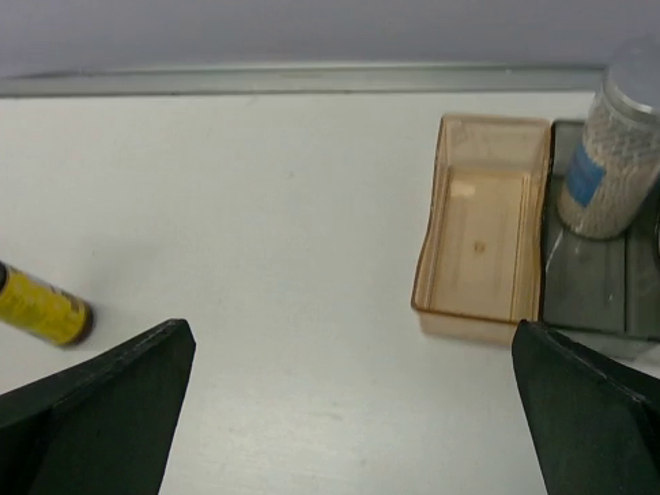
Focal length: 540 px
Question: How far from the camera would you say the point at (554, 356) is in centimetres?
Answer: 11.5

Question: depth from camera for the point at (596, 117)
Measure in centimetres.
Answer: 31.6

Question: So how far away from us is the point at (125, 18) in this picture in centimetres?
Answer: 52.4

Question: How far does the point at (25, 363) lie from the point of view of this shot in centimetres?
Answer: 45.4

